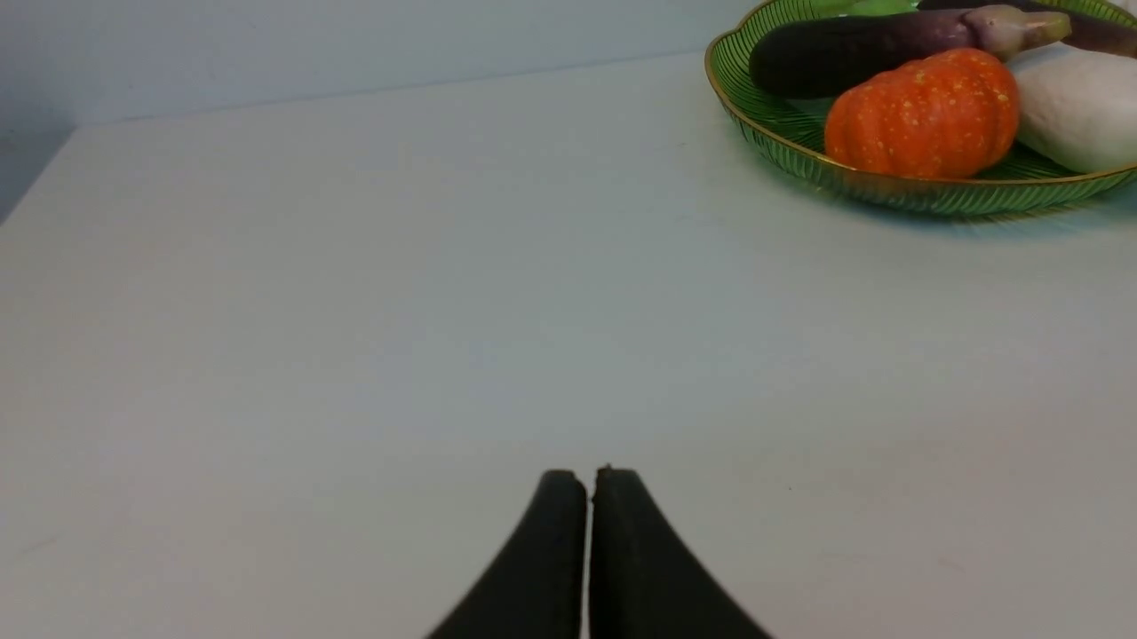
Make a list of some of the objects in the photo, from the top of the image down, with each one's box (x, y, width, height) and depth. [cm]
1. green basket: [705, 0, 432, 219]; 43.5 cm
2. dark purple eggplant: [750, 4, 320, 95]; 42.7 cm
3. white vegetable: [1007, 43, 130, 129]; 36.4 cm
4. orange pumpkin: [824, 49, 196, 129]; 34.3 cm

